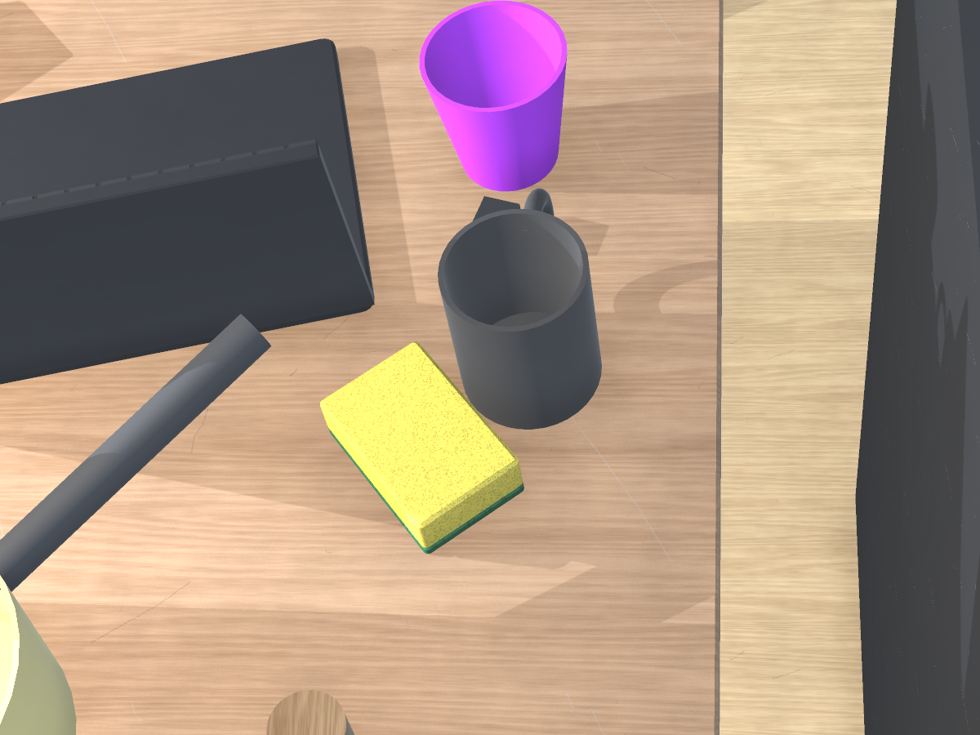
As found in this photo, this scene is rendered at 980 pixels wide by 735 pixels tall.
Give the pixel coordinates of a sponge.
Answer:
(422, 447)

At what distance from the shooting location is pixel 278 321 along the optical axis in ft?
3.455

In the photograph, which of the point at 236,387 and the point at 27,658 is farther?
the point at 236,387

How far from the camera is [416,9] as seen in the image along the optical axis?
1188 mm

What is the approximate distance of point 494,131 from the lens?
3.410 feet

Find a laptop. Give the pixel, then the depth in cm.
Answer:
[181, 223], 91.9 cm

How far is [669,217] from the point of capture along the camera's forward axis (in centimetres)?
107.5

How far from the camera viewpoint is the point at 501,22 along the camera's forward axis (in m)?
1.075

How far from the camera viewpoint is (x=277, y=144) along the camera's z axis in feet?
3.689

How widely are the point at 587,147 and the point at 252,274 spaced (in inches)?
9.14

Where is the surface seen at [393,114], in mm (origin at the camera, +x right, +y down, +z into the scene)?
(-58, -153, 1142)

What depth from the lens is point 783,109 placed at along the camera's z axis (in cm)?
226.0

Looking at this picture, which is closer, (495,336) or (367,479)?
(495,336)

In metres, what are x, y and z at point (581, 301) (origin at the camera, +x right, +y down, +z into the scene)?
(0.045, -0.033, 0.944)

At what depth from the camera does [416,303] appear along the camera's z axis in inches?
41.84

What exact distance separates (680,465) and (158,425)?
271 mm

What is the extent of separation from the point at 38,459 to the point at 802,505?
1.095 m

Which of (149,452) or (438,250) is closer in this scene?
(149,452)

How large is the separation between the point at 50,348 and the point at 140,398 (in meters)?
0.057
